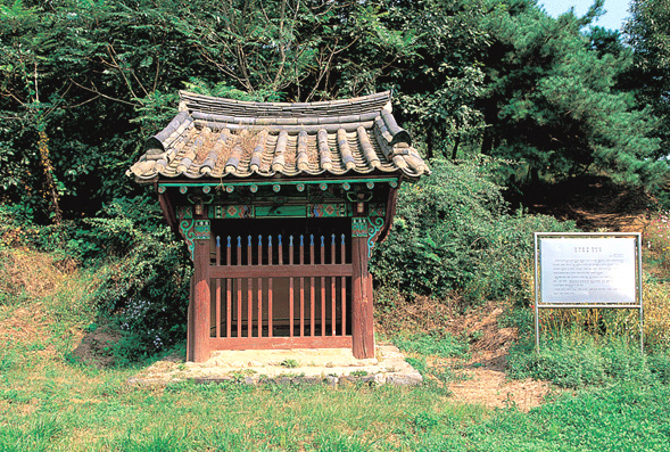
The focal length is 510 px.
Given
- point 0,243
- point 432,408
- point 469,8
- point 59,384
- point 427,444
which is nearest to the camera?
point 427,444

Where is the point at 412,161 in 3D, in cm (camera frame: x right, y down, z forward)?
(94, -78, 617)

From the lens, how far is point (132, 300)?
34.5 ft

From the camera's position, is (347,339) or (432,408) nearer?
(432,408)

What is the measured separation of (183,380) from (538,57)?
529 inches

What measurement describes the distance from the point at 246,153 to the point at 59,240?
7.84m

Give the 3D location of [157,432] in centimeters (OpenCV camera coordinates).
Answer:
(-160, 185, 460)

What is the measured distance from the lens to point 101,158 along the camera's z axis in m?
13.0

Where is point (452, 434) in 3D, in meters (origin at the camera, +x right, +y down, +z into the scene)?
(1.13, 2.00, 4.89)

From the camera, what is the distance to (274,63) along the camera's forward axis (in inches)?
542

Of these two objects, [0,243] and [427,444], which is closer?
[427,444]

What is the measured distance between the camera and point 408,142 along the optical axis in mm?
6334

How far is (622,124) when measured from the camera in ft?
45.5

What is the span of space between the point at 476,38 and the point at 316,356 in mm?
11636

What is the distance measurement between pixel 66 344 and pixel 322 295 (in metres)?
5.22

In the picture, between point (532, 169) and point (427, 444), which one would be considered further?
point (532, 169)

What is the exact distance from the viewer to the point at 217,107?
8.36m

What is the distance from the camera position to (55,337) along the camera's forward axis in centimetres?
932

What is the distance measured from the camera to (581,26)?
53.6 ft

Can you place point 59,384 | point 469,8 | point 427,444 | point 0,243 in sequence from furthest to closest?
point 469,8 > point 0,243 > point 59,384 > point 427,444

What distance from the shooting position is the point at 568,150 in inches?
589

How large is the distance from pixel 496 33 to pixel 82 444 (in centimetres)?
1473

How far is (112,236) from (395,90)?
28.3ft
